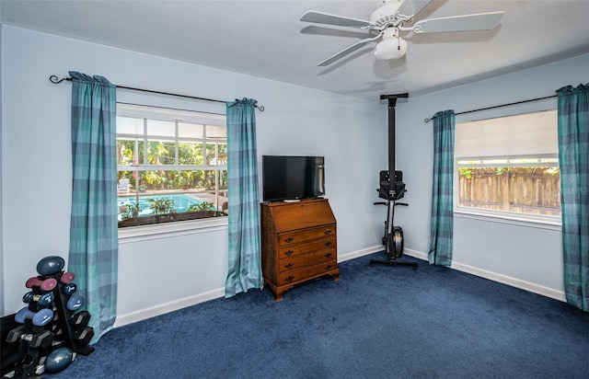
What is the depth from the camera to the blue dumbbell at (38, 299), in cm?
175.8
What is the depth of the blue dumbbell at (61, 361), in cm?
177.6
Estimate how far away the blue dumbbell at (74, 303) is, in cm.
189.1
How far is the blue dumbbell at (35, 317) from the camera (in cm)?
171.3
